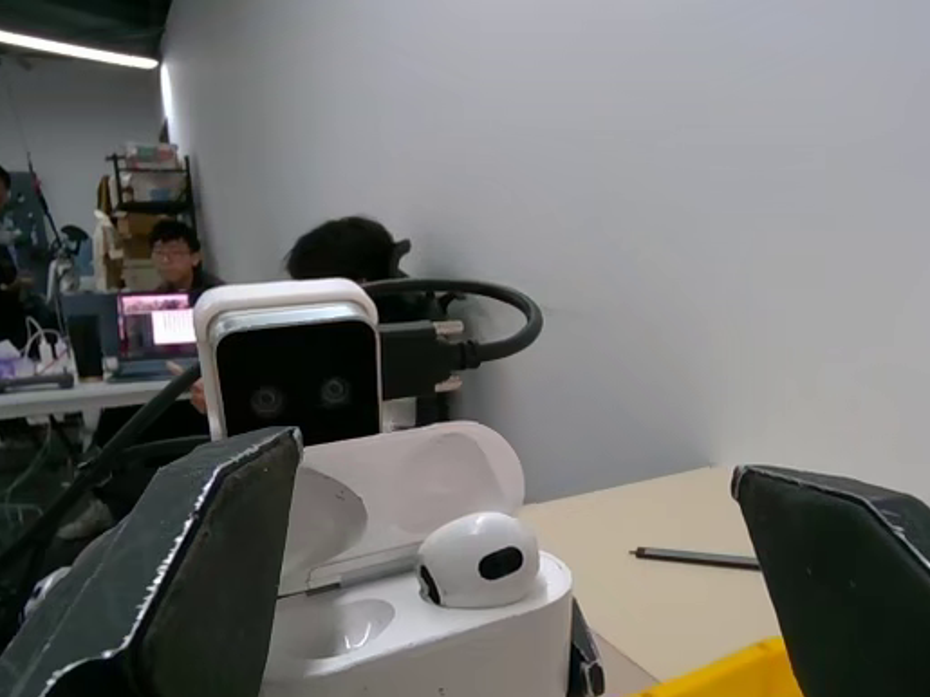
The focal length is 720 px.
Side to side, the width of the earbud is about 2.3 centimetres.
